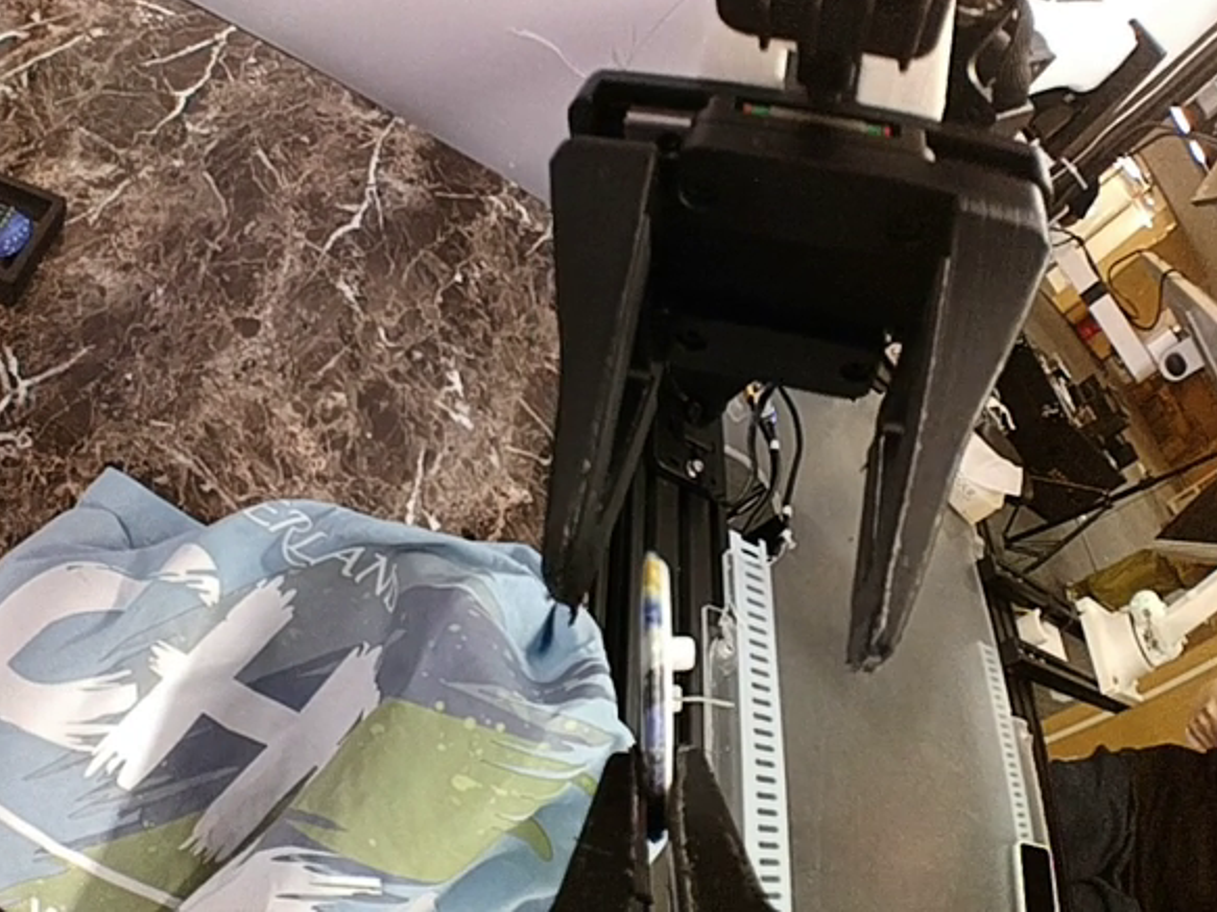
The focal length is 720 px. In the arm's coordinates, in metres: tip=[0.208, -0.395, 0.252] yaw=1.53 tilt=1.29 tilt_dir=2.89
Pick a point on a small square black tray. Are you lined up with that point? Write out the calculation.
Small square black tray: pixel (5, 286)
Where the gripper would land, going straight down: (410, 857)
Offset right in the picture: about -0.234 m
Offset up in the picture: about 0.199 m
Picture right, in the arm's axes = (cos(yaw), sin(yaw)) = (cos(1.53), sin(1.53)) = (0.041, 0.999)
Picture up, in the arm's axes = (-sin(yaw), cos(yaw)) = (-0.999, 0.041)
Move = offset right * picture right + offset up * picture up = -0.234 * (0.041, 0.999) + 0.199 * (-0.999, 0.041) = (-0.208, -0.226) m
Target = tip + move = (0.208, -0.395) + (-0.208, -0.226) = (0.000, -0.621) m
Length of the move = sqrt((-0.208)^2 + (-0.226)^2) = 0.307 m
Lined up (within 0.02 m)? 0.307 >= 0.02, so no
